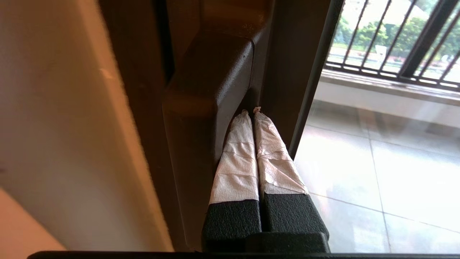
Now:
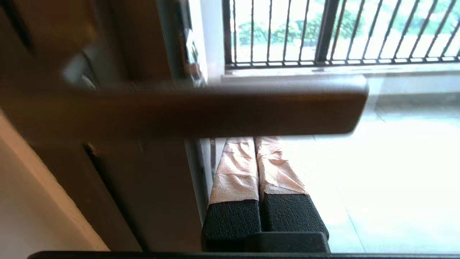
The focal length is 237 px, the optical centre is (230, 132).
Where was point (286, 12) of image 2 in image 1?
[381, 13]
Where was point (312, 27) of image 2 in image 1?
[404, 35]
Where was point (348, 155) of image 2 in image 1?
[408, 187]
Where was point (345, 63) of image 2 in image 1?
[437, 84]
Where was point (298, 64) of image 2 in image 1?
[377, 74]
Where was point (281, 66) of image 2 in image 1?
[356, 72]
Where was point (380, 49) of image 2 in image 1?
out of view
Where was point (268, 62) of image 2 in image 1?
[343, 65]
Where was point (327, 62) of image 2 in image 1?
[413, 78]
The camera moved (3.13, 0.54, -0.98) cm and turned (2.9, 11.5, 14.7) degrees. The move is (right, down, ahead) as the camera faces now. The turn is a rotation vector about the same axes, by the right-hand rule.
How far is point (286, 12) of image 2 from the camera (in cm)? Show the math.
Match in image 1: (381, 13)
Lens distortion: small
Without the rotation = (381, 13) rotated by (-2.9, -11.5, -14.7) degrees = (290, 12)
Shift in x = 290 - 286 = 4 px, too small to triangulate
Depth by eye ~ 192.3 cm
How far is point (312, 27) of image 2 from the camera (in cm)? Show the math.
Match in image 1: (404, 35)
Lens distortion: small
Without the rotation = (404, 35) rotated by (-2.9, -11.5, -14.7) degrees = (313, 28)
Shift in x = 313 - 312 = 1 px, too small to triangulate
Depth by eye ~ 199.7 cm
